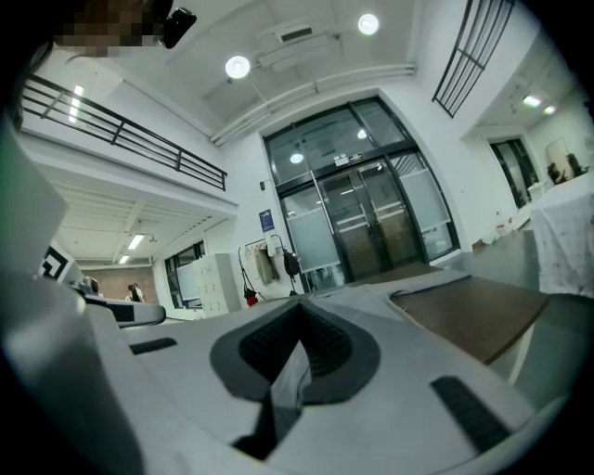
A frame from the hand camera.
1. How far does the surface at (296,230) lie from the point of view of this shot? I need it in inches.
122
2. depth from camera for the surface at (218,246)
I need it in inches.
131
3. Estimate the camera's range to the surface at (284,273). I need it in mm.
2733
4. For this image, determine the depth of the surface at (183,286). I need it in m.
4.28
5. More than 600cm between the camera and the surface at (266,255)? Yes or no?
no
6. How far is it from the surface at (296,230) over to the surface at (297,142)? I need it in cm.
230
